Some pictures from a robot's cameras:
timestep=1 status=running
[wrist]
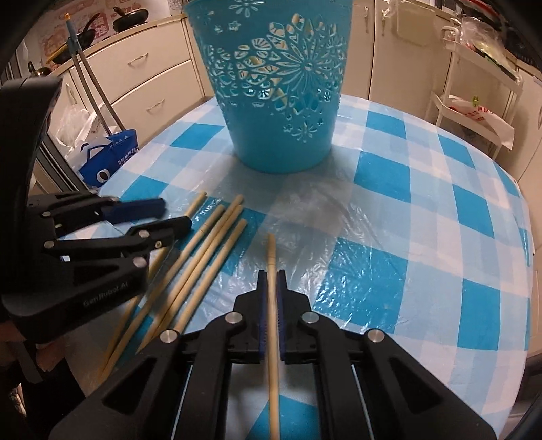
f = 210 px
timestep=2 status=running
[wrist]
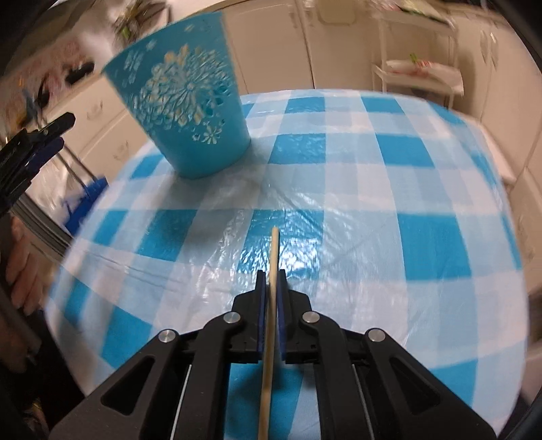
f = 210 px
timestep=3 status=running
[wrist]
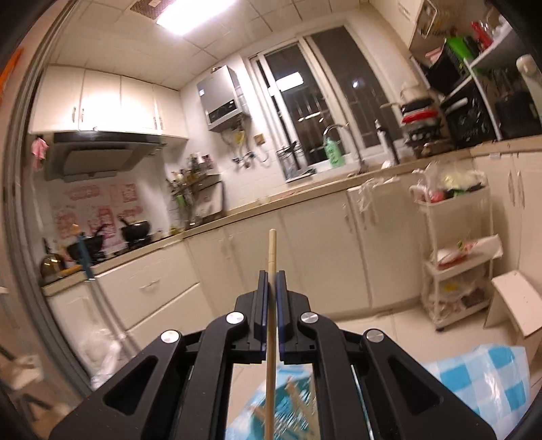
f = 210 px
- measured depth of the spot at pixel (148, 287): 105 cm
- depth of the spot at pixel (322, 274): 111 cm
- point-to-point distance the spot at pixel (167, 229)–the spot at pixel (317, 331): 215 cm
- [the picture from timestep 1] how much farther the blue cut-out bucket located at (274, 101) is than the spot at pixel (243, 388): 3 cm
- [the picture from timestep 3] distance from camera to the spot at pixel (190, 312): 129 cm
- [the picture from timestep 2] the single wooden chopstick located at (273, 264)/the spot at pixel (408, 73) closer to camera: the single wooden chopstick located at (273, 264)
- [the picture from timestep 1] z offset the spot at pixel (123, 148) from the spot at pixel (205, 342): 45 cm
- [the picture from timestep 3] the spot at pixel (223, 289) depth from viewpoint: 139 cm
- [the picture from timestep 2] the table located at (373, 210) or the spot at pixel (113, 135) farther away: the spot at pixel (113, 135)
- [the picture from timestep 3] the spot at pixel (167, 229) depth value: 193 cm
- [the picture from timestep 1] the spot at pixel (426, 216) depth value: 15 cm
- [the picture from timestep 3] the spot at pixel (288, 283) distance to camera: 120 cm
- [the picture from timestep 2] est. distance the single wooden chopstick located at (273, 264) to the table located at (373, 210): 9 cm
